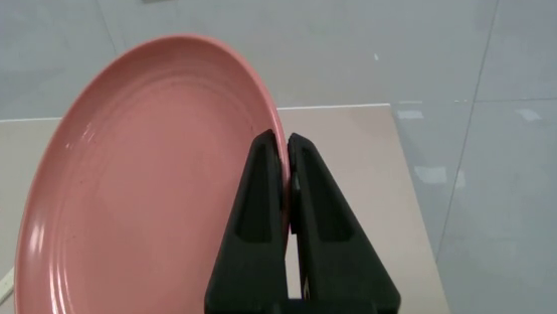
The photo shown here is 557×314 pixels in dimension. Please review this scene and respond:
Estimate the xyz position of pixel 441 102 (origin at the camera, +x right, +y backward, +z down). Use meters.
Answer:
(0.345, -0.709, -0.117)

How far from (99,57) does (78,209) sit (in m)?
0.741

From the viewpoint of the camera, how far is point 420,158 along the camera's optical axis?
79.5cm

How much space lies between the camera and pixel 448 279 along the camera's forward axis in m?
1.005

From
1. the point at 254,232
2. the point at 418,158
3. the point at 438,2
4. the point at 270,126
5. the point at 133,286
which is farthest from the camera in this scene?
the point at 418,158

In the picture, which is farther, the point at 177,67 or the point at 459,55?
the point at 459,55

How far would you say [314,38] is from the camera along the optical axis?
0.674m

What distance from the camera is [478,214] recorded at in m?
0.860

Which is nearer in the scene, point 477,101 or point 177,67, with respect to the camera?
point 177,67

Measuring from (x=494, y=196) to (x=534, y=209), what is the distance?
10.3 centimetres

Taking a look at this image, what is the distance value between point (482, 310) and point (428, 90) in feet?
2.581

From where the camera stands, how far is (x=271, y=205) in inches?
3.41

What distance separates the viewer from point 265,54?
71.1cm

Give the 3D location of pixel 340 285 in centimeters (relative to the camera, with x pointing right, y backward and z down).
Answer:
(1.2, -6.8, 2.6)

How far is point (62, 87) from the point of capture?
84.6 cm

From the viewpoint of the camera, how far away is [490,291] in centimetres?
100.6

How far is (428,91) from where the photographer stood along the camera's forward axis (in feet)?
2.295

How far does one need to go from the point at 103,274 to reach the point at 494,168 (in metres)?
0.855

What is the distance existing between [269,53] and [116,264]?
0.622 m

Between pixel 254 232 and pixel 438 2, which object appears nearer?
pixel 254 232

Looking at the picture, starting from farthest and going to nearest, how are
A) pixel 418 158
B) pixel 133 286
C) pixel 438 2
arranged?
pixel 418 158
pixel 438 2
pixel 133 286

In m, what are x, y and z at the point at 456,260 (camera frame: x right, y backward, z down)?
(0.506, -0.960, 0.293)

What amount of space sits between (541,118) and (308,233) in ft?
2.682
